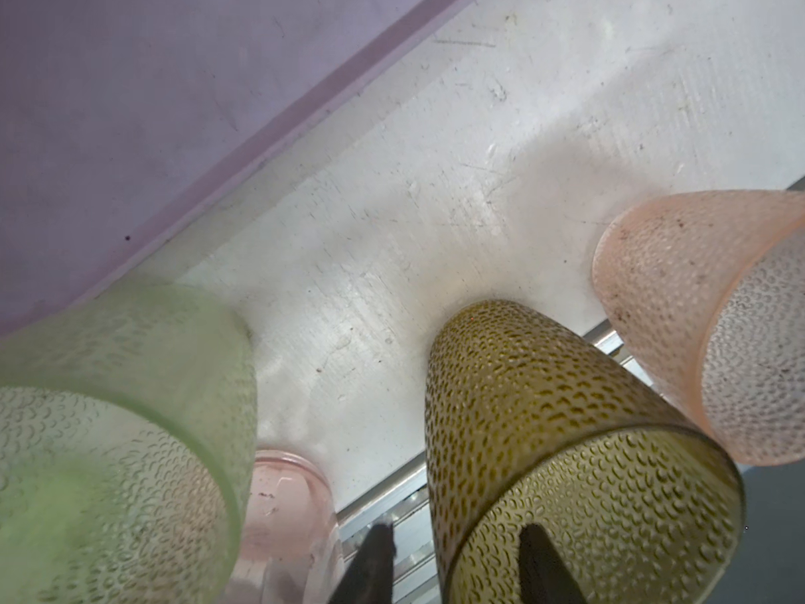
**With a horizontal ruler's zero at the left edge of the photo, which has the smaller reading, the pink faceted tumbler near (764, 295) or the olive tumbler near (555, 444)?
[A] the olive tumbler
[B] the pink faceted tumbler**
[A] the olive tumbler

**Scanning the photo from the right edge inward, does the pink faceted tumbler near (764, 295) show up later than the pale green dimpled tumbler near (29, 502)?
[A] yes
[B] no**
[B] no

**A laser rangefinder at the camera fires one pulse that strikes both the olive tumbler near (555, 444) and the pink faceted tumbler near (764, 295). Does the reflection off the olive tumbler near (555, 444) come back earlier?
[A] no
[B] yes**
[B] yes

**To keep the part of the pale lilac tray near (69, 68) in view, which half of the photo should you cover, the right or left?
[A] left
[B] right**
[B] right

